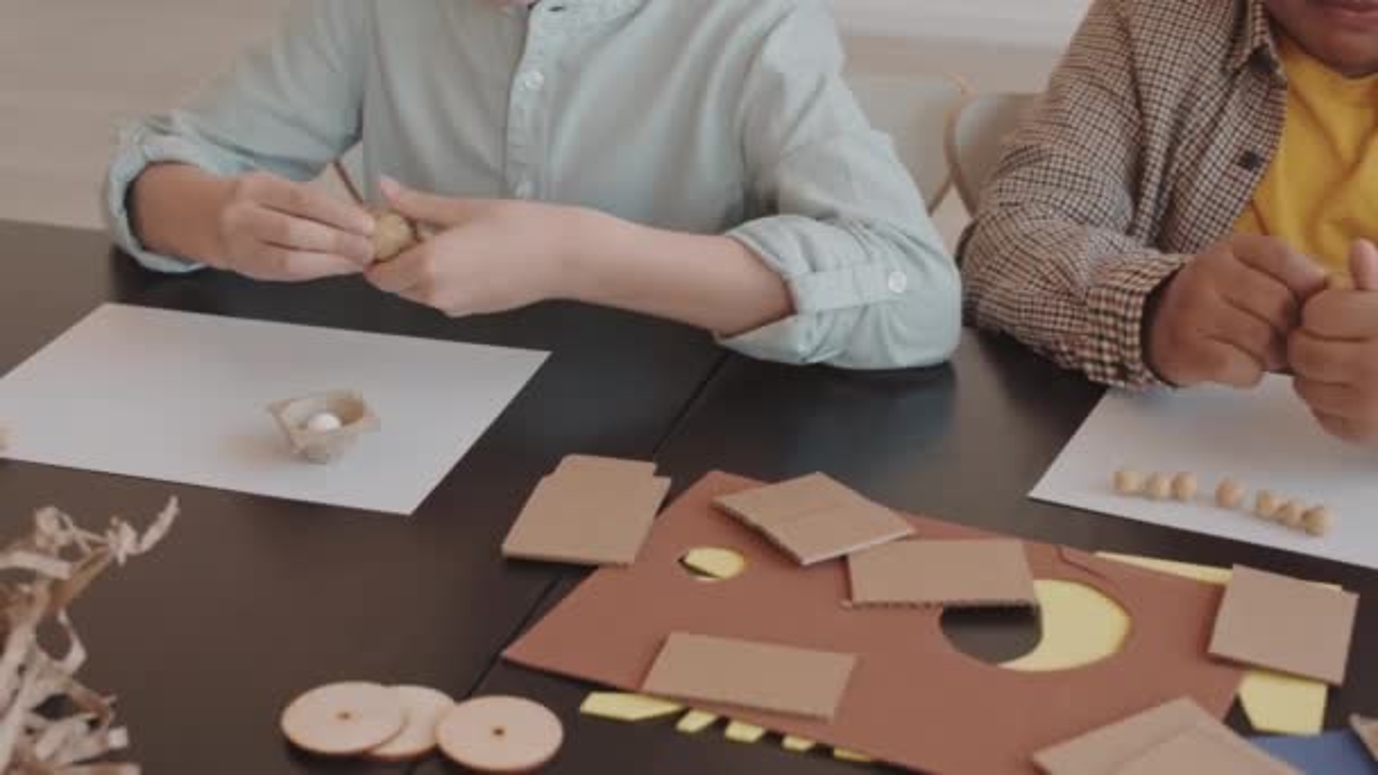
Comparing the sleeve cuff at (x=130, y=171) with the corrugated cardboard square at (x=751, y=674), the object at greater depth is the sleeve cuff.
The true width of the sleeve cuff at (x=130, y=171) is 9.5 centimeters.
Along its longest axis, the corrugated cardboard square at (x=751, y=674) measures 9.9 centimeters.
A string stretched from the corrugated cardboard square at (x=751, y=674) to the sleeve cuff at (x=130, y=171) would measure 74.0 centimeters.
